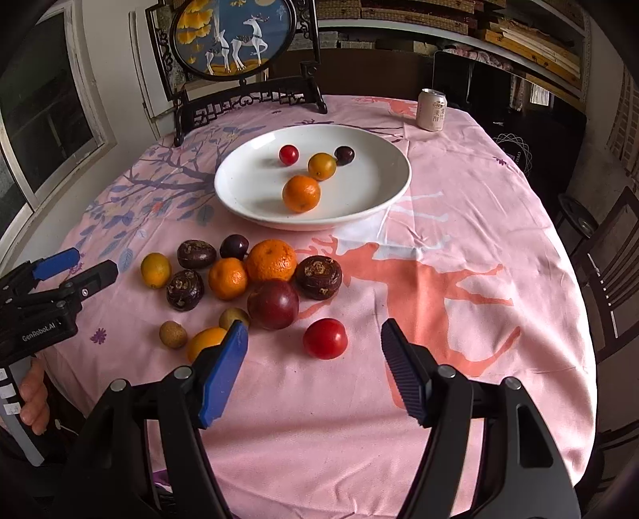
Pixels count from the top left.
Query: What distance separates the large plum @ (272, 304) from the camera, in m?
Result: 0.175 m
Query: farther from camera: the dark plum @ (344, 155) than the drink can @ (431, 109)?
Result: no
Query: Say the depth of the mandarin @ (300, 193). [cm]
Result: 24.8 cm
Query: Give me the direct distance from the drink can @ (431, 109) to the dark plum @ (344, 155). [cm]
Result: 27.1 cm
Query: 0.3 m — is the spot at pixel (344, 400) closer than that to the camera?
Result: yes
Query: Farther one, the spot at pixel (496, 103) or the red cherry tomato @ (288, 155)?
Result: the spot at pixel (496, 103)
